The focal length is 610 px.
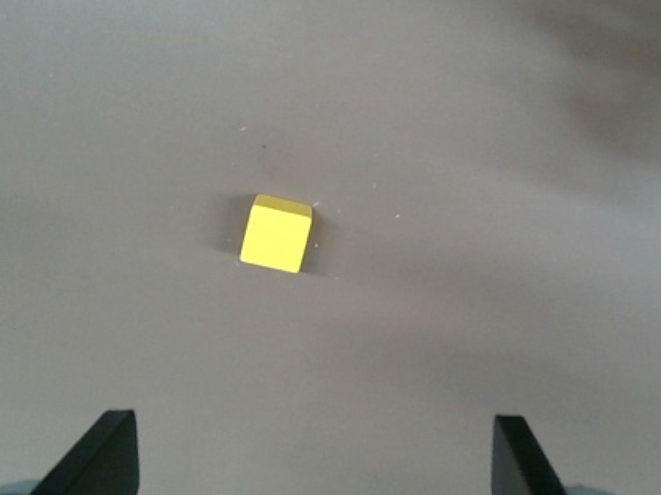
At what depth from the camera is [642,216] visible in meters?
0.54

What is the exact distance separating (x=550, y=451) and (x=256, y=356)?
30.9 cm

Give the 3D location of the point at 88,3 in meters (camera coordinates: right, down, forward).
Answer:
(-0.198, -0.199, 0.491)

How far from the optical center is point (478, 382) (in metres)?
0.59

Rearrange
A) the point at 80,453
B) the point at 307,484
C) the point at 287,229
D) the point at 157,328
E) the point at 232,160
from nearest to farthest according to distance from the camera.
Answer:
the point at 80,453, the point at 287,229, the point at 232,160, the point at 157,328, the point at 307,484

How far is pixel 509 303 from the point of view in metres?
0.56

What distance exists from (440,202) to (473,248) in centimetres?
5.3

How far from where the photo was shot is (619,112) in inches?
20.36

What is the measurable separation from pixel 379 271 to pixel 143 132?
240mm

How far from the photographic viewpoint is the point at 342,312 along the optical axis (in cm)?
56.5

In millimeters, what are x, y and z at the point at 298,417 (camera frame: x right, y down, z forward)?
(-30, 162, 594)

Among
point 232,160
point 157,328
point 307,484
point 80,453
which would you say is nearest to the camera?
point 80,453

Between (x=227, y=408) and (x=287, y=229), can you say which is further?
(x=227, y=408)

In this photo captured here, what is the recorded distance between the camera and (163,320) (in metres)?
0.57

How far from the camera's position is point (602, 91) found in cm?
51.2

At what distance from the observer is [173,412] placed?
1.939ft

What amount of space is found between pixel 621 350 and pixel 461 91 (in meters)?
0.30

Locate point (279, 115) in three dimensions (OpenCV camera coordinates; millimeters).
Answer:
(-43, -114, 517)

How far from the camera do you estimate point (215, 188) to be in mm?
533

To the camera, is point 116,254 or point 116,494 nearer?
point 116,494

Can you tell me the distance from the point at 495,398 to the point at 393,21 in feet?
1.20

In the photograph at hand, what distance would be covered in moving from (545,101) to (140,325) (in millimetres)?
416

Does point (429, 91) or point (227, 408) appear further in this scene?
point (227, 408)
